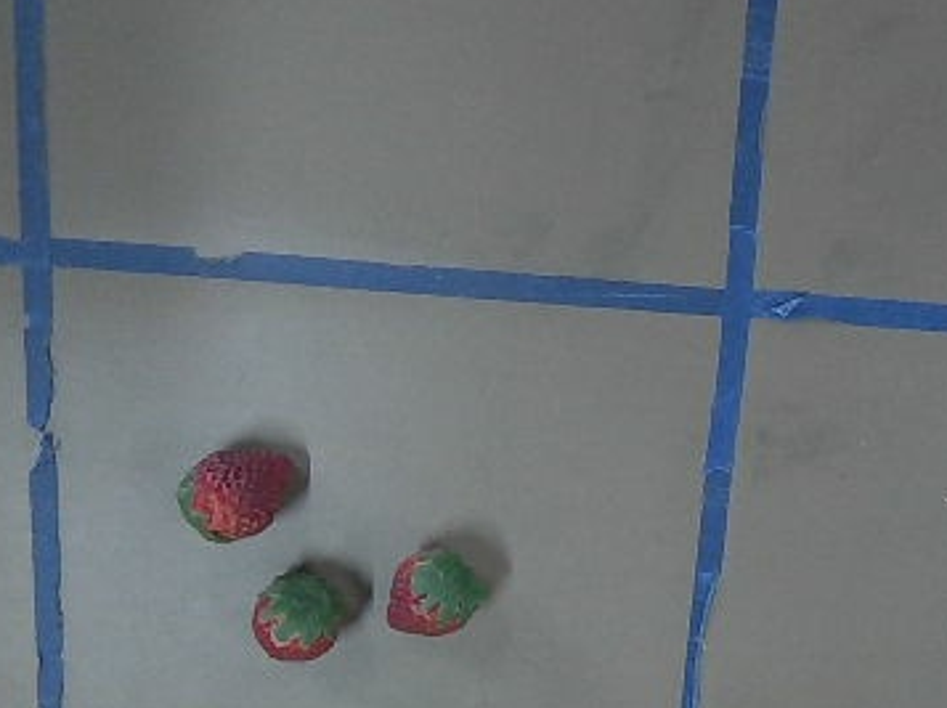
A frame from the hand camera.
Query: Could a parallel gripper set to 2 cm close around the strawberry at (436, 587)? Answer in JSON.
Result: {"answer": false}
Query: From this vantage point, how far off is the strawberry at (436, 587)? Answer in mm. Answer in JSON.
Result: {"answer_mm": 429}
